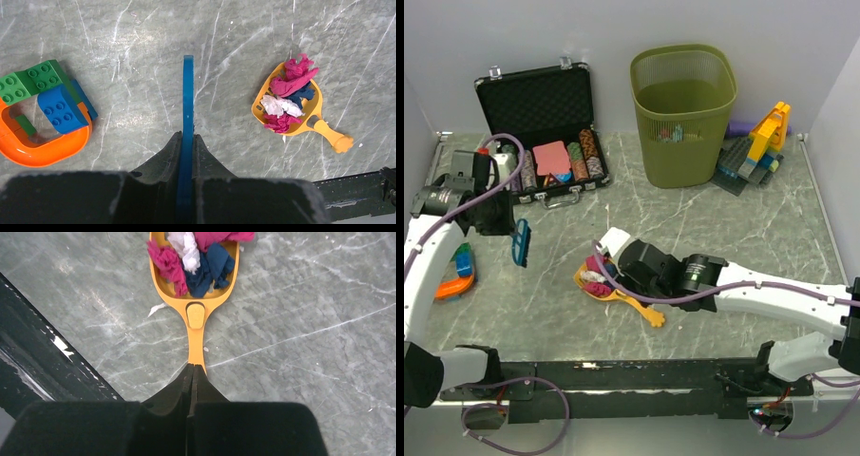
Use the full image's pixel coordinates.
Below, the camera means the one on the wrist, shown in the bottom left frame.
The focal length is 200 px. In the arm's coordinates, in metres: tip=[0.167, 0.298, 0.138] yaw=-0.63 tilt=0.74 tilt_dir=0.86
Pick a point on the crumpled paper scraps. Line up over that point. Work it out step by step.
Crumpled paper scraps: at (212, 264)
Where the gripper would land: (191, 346)
Gap right in the picture ≈ 0.025 m
Gap up in the picture ≈ 0.098 m
Picture right, in the arm's axes = (cos(yaw), sin(yaw)) = (cos(-0.63), sin(-0.63)) = (0.808, -0.589)
Picture up, in the arm's axes = (-sin(yaw), cos(yaw)) = (0.589, 0.808)
Move = gap right × picture right + gap up × picture up = 0.025 × (0.808, -0.589) + 0.098 × (0.589, 0.808) = (0.078, 0.064) m
New position = tip + move = (0.167, 0.298) + (0.078, 0.064) = (0.245, 0.362) m
Length of the move = √(0.078² + 0.064²) = 0.101 m
Lined up before moving (within 0.02 m)? 0.101 ≥ 0.02, so no
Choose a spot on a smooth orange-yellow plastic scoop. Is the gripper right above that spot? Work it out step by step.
Smooth orange-yellow plastic scoop: at (195, 342)
Where the gripper would land: (191, 346)
Gap right in the picture ≈ 0.006 m
Gap up in the picture ≈ 0.007 m
Picture right, in the arm's axes = (cos(yaw), sin(yaw)) = (cos(-0.63), sin(-0.63)) = (0.808, -0.589)
Picture up, in the arm's axes = (-sin(yaw), cos(yaw)) = (0.589, 0.808)
Move = gap right × picture right + gap up × picture up = 0.006 × (0.808, -0.589) + 0.007 × (0.589, 0.808) = (0.009, 0.002) m
New position = tip + move = (0.167, 0.298) + (0.009, 0.002) = (0.176, 0.300) m
Length of the move = √(0.009² + 0.002²) = 0.009 m
Lined up (within 0.02 m)? 0.009 < 0.02, so yes
